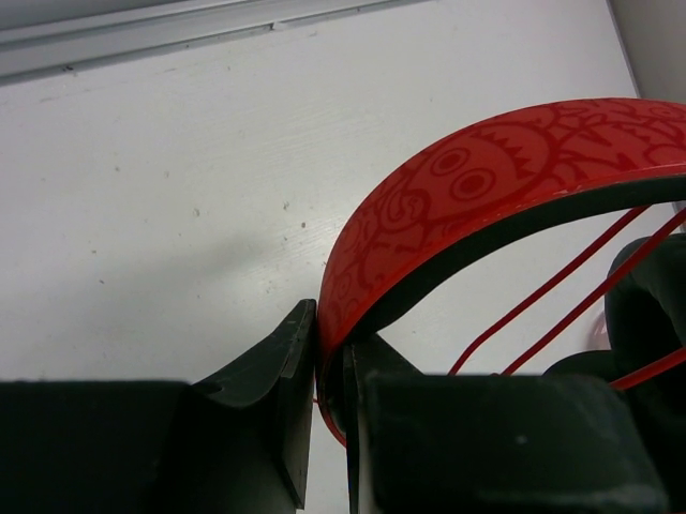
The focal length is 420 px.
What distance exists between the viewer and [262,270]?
424mm

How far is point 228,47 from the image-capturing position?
42.9 cm

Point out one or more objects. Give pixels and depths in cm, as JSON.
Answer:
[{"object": "headband", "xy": [483, 182], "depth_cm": 8.8}]

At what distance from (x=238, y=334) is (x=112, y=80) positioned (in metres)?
0.27

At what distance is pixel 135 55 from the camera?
40.8 cm

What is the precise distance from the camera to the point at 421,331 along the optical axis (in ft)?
1.55

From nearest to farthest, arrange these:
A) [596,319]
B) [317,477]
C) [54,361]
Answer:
[54,361] < [317,477] < [596,319]

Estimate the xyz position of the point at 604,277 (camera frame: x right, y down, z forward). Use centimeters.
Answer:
(35.0, 2.6, 55.3)

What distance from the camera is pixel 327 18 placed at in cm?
47.2

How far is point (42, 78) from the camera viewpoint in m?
0.38

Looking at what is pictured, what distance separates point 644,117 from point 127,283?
405 mm

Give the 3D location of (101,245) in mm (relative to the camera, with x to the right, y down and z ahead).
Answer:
(-223, -12, 383)

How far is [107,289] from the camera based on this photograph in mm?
382

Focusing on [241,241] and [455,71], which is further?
[455,71]

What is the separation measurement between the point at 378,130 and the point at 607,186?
1.356 feet

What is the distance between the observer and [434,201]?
0.307ft

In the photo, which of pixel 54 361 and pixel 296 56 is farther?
pixel 296 56
